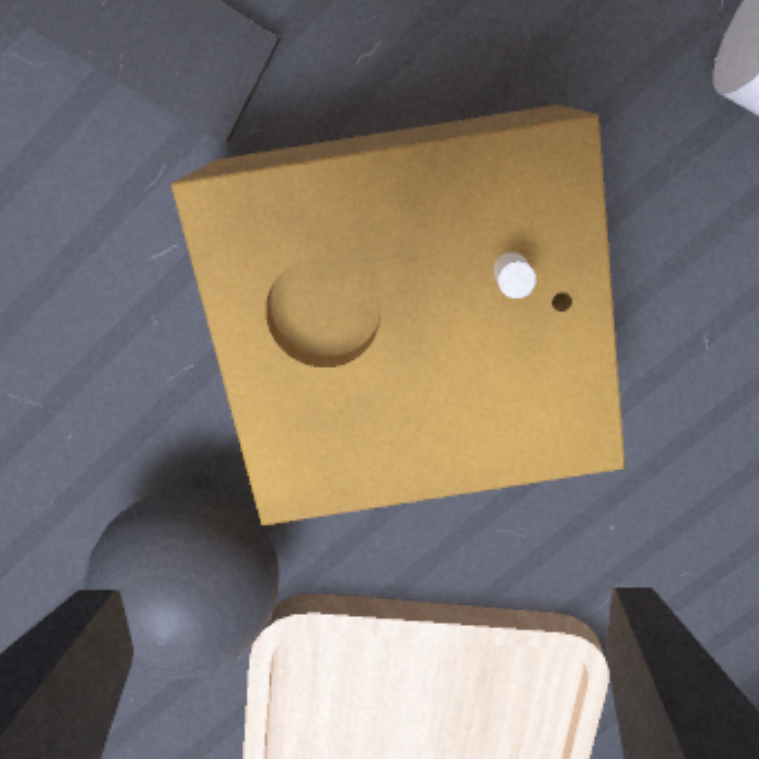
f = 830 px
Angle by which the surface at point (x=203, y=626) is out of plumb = 66°
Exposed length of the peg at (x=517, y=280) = 1cm
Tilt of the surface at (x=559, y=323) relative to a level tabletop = 1°
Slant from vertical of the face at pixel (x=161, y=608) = 70°
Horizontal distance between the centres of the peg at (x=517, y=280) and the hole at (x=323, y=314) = 5cm
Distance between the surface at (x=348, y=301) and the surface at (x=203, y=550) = 8cm
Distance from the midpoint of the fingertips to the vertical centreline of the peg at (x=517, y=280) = 4cm
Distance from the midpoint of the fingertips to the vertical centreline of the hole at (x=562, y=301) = 5cm
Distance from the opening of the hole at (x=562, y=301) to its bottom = 1cm
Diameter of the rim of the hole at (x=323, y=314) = 3cm
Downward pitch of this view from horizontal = 69°
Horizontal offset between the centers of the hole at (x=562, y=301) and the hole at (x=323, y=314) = 6cm
